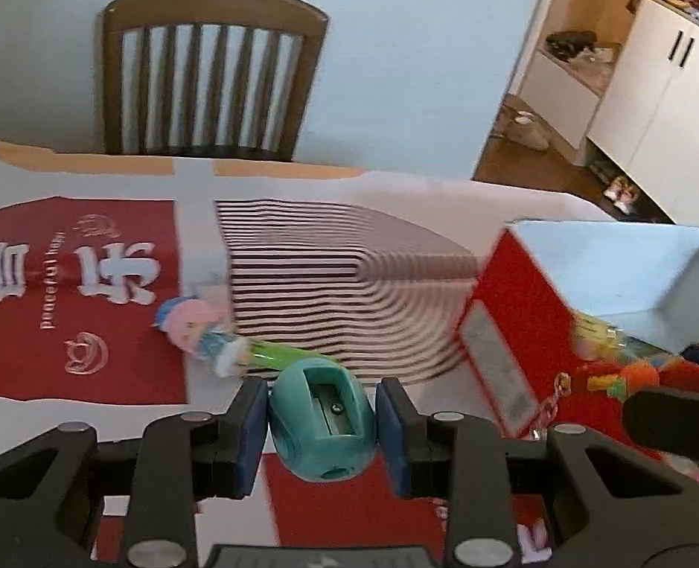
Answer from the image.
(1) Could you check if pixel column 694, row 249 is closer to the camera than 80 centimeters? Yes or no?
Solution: Yes
